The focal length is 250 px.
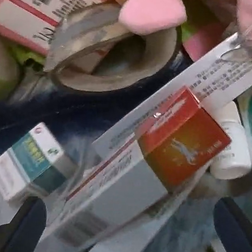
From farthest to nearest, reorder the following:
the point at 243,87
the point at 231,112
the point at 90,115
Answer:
1. the point at 90,115
2. the point at 231,112
3. the point at 243,87

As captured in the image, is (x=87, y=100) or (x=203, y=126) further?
(x=87, y=100)

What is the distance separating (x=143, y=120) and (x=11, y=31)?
126 mm

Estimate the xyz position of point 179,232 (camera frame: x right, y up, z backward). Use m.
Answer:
(0.037, -0.073, -0.156)

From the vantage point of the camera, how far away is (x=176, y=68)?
208mm

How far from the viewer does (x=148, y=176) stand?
0.353 ft

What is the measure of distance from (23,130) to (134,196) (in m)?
0.133

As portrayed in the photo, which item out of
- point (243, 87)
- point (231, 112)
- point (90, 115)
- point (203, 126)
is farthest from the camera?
point (90, 115)

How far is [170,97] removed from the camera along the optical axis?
13.1 centimetres

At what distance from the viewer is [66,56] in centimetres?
16.3

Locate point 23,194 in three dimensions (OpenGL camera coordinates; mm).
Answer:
(-74, -49, -163)

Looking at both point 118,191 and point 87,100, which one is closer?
point 118,191

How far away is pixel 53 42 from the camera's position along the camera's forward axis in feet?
0.577

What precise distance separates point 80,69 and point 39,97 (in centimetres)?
4.5

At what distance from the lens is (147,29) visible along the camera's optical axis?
12.5 centimetres

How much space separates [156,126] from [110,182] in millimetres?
34

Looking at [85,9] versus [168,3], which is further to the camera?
[85,9]

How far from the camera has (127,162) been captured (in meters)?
0.114

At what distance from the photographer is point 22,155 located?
0.171 metres

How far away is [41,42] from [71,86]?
0.048 m

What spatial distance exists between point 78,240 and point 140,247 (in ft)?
0.115

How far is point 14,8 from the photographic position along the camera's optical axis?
0.523ft

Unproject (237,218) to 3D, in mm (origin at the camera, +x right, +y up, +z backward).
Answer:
(43, -36, -85)
